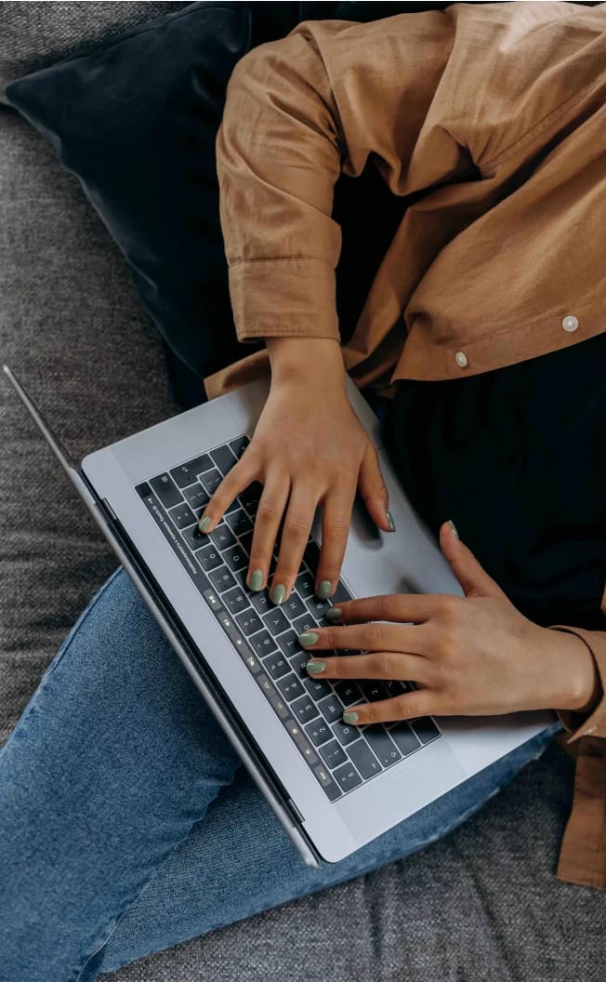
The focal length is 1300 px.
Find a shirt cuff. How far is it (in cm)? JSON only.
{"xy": [283, 298], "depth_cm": 99.8}
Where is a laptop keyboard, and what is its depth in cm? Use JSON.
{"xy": [277, 627], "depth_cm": 93.5}
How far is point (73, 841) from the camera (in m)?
0.95
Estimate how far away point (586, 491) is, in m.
0.96
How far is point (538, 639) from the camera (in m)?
0.95
